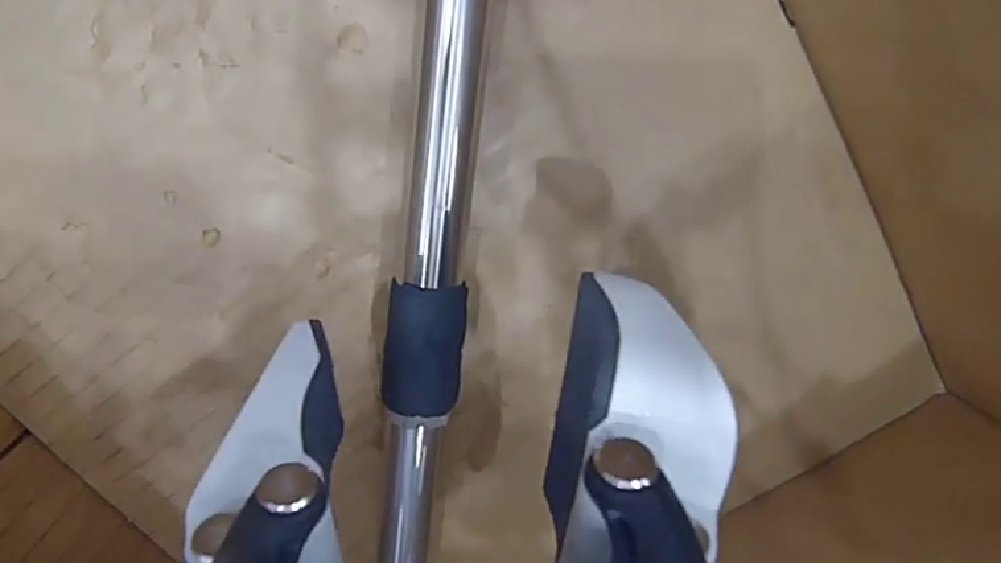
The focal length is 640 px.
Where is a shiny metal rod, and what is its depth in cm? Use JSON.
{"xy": [454, 35], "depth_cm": 13.5}
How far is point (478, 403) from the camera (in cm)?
18.6
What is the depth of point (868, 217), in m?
0.172
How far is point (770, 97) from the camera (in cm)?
16.1
